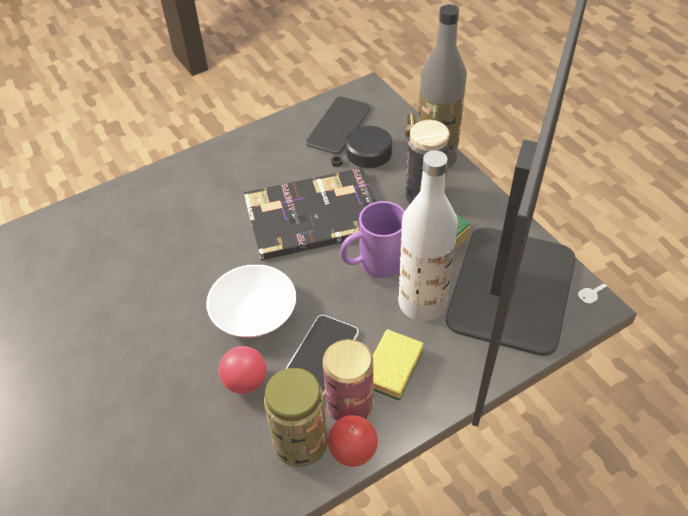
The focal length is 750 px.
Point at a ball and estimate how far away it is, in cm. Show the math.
Position in the image: (242, 370)
Edges: (219, 370), (266, 370)
Apparent size = 266 - 219 = 47 px
True size: about 6.4 cm
Depth = focal length * true size / apparent size = 750 * 6.4 / 47 = 102.1 cm
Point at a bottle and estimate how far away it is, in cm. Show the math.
Position in the image: (427, 245)
Edges: (401, 234), (455, 237)
Apparent size = sqrt((455 - 401)^2 + (237 - 234)^2) = 54 px
True size: about 7.4 cm
Depth = focal length * true size / apparent size = 750 * 7.4 / 54 = 102.8 cm
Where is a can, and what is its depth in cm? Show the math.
Position in the image: (369, 146)
Edges: (346, 147), (391, 147)
Apparent size = 391 - 346 = 45 px
True size: about 8.2 cm
Depth = focal length * true size / apparent size = 750 * 8.2 / 45 = 136.7 cm
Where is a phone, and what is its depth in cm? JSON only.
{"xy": [337, 125], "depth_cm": 143.9}
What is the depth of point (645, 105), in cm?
273.8
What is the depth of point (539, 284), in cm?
118.0
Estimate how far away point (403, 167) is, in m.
1.372
